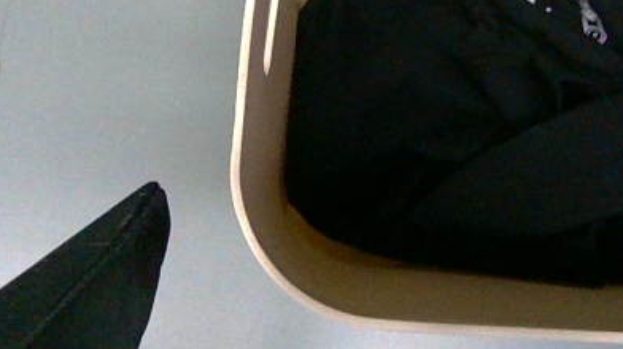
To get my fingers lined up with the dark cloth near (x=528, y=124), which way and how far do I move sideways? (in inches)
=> Right 4 inches
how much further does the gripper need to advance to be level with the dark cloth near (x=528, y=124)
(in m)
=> 0.24 metres
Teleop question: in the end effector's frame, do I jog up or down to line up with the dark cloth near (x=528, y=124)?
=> Down
